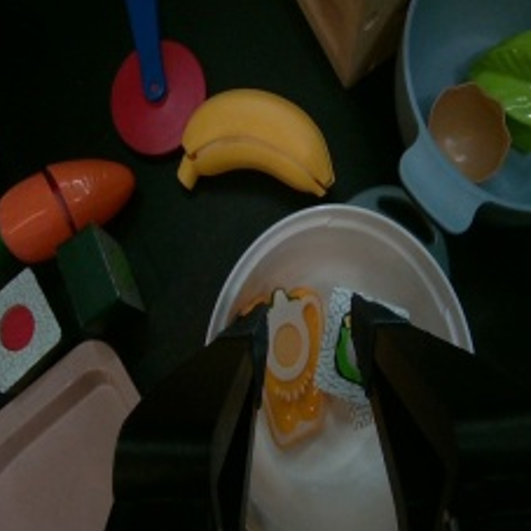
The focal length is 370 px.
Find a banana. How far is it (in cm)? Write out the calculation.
Position in the image: (237, 129)
Opposite edges: (182, 136), (325, 144)
Apparent size = sqrt((325 - 182)^2 + (144 - 136)^2) = 143 px
Real size: about 8.5 cm
Distance = focal length * real size / apparent size = 370 * 8.5 / 143 = 22.0 cm
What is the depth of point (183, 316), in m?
0.223
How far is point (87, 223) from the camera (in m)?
0.213
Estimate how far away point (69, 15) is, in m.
0.258
